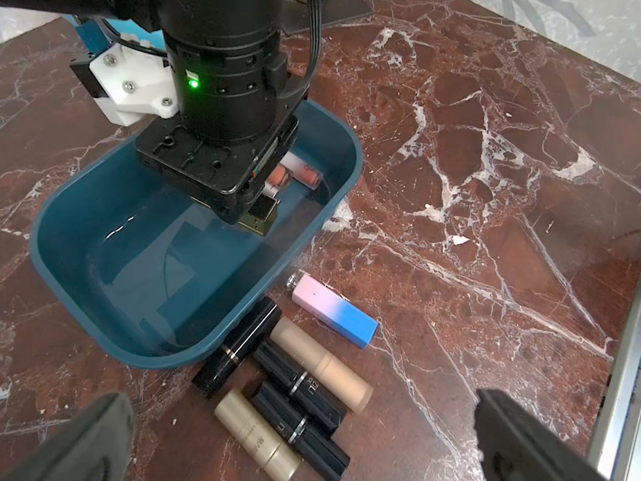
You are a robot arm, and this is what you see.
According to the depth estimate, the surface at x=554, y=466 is 7.3 centimeters from the camera.
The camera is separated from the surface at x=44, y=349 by 26.6 centimeters.
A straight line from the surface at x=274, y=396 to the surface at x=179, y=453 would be 7.4 centimeters long.
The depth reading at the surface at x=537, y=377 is 30.7 centimeters.
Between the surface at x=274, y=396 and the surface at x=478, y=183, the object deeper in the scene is the surface at x=478, y=183.
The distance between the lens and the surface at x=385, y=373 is 29.4 centimeters.
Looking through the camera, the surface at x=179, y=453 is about 25.2 centimeters away.
